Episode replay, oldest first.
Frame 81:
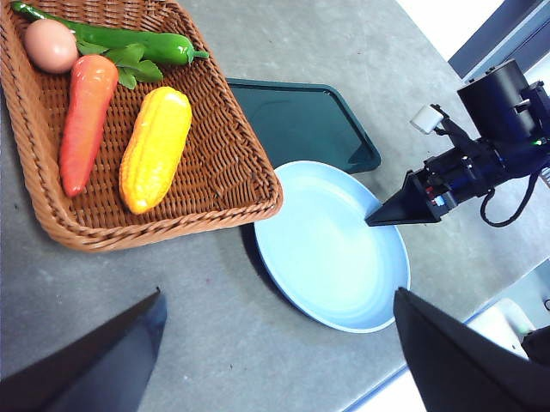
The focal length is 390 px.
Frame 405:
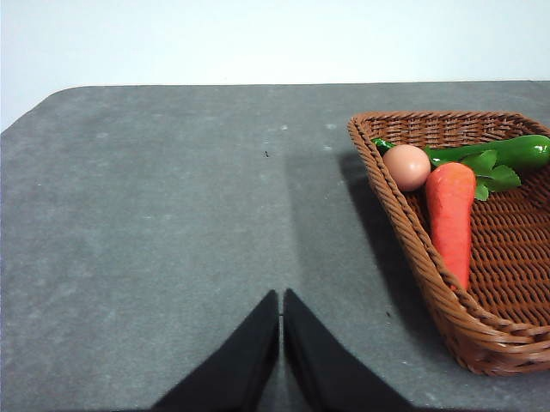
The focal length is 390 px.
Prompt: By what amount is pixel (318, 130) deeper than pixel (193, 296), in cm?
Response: 25.8

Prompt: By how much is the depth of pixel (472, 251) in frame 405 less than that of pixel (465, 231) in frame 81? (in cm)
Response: 30.4

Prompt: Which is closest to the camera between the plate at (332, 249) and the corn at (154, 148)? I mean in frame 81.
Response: corn

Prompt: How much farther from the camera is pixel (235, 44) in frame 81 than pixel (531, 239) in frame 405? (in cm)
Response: 25.4

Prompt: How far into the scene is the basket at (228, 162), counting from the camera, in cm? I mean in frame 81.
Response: 39.0

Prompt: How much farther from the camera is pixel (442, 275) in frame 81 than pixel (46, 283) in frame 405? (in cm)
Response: 23.1

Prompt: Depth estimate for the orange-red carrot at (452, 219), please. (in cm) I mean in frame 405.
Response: 29.1

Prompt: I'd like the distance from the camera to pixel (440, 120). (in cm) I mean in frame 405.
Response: 42.3

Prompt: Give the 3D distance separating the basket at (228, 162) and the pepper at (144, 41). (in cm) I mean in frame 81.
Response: 15.0

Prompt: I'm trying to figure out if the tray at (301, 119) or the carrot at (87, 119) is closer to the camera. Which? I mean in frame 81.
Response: carrot

